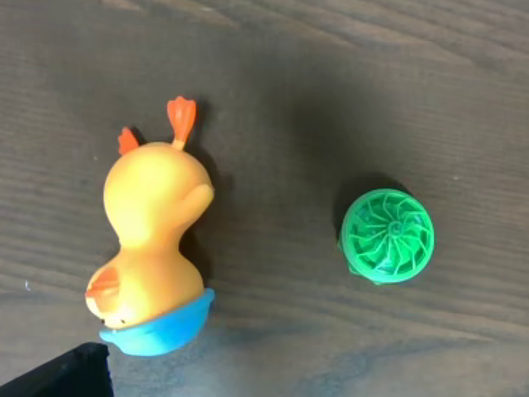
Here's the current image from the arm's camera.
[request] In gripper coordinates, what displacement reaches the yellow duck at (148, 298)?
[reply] left by 7.7 cm, down by 5.4 cm, forward by 9.4 cm
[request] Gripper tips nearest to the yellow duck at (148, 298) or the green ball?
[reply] yellow duck
